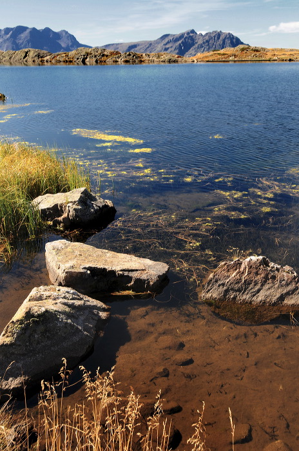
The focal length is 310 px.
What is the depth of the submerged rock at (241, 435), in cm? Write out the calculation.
Endpoints: (242, 423), (242, 443)
Actual size ≈ 29.3 cm
Size in the image = 443 − 423 = 20 px
Depth = focal length × actual size / size in the image = 310 × 29.3 / 20 = 454.1 cm
